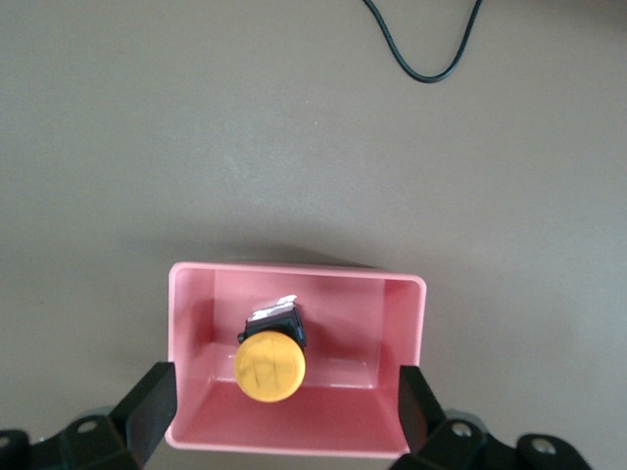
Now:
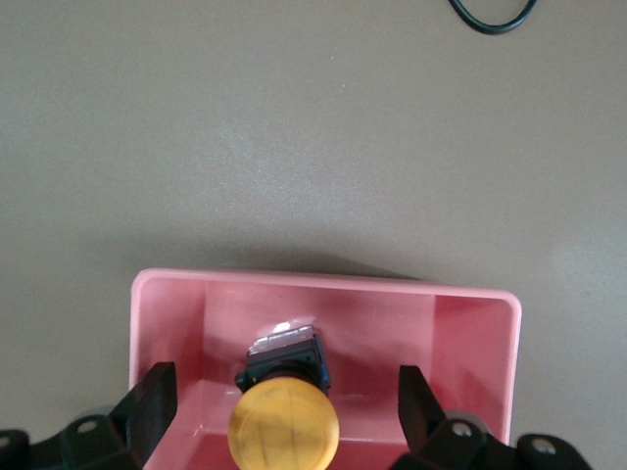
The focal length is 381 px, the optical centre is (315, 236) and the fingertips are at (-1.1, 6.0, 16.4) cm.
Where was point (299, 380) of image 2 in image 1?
[279, 333]
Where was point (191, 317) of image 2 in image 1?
[206, 295]
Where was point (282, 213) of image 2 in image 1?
[271, 219]
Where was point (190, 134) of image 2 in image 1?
[201, 160]
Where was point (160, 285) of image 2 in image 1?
[186, 273]
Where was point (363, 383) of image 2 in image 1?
[331, 344]
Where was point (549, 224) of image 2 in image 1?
[471, 224]
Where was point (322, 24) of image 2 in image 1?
[299, 76]
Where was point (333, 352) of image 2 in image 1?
[309, 322]
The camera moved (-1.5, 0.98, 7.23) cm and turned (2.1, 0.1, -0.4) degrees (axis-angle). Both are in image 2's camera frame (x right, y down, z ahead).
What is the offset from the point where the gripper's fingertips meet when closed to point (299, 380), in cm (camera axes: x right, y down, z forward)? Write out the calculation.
Same point in image 1: (279, 333)
Lens distortion: small
Corrected for the turn = (279, 333) rotated by (-2.1, -0.1, 0.4) degrees = (277, 348)
Parallax in y = 348 - 380 = -32 px
Pixels from centre = 348 - 236 = 112 px
Depth = (focal length * move down - pixels from centre * move ahead) / parallax = (381 * 0.98 - 112 * 7.23) / (-32) = (373.38 - 809.76) / (-32) = -436.38 / (-32) = 13.6 cm
Right of the camera = (x - centre x) * depth / focal length = (299 - 315) * 13.6 / 381 = -0.6 cm
Down from the camera = (y - centre y) * depth / focal length = (380 - 236) * 13.6 / 381 = 5.1 cm
Offset = (right, down, depth) - fingertips = (-0.6, 5.1, 13.6) - (-1.1, 6.0, 16.4) = (0.5, -0.9, -2.8) cm
Would closing now pinch that exact spot? maybe
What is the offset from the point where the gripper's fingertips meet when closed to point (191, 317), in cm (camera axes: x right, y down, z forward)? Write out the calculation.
Same point in image 1: (206, 295)
Lens distortion: small
Corrected for the turn = (206, 295) rotated by (-2.1, -0.1, 0.4) degrees = (204, 309)
Parallax in x = 204 - 191 = 13 px
Pixels from centre = 204 - 315 = -111 px
Depth = (focal length * move right - pixels from centre * move ahead) / parallax = (381 * (-1.5) - (-111) * 7.23) / 13 = (-571.5 - (-802.53)) / 13 = 231.03 / 13 = 17.8 cm
Right of the camera = (x - centre x) * depth / focal length = (191 - 315) * 17.8 / 381 = -5.8 cm
Down from the camera = (y - centre y) * depth / focal length = (317 - 236) * 17.8 / 381 = 3.8 cm
Offset = (right, down, depth) - fingertips = (-5.8, 3.8, 17.8) - (-1.1, 6.0, 16.4) = (-4.7, -2.2, 1.4) cm
Would closing now pinch that exact spot? no
